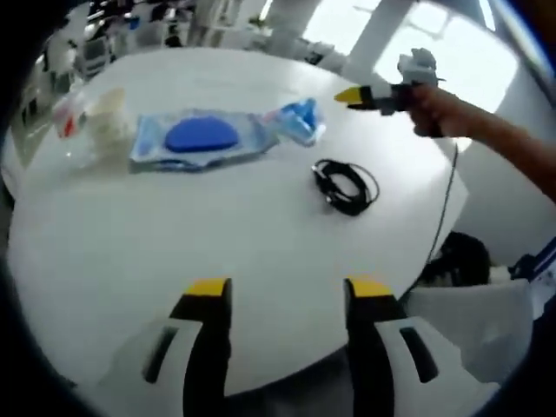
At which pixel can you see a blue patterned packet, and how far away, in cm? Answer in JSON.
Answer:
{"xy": [299, 119], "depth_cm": 30.0}

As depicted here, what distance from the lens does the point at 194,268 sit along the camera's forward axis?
14.9cm

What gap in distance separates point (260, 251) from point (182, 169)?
0.455 ft

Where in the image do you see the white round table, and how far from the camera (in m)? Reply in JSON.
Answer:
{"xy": [130, 252], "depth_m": 0.128}

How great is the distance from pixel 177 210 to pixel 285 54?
7.795 ft

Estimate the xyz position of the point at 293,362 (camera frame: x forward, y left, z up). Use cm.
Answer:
(12.5, -0.7, -14.7)

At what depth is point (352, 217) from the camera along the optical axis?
0.846 feet

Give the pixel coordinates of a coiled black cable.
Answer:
(346, 186)

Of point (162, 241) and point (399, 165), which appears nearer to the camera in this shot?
point (162, 241)

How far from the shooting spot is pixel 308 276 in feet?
0.60

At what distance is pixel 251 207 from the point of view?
0.21 meters

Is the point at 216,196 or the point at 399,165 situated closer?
the point at 216,196

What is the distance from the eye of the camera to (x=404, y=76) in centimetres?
18.6

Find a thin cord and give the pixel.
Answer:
(446, 200)

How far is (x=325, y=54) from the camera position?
190.8 cm

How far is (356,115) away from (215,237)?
0.62 meters

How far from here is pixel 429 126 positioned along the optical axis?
20.5 cm

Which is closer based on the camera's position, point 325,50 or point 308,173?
point 308,173

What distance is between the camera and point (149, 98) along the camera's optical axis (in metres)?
0.26

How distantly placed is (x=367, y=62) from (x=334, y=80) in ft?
6.61

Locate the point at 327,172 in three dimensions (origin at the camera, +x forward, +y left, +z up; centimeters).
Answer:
(29.0, -6.7, 5.2)
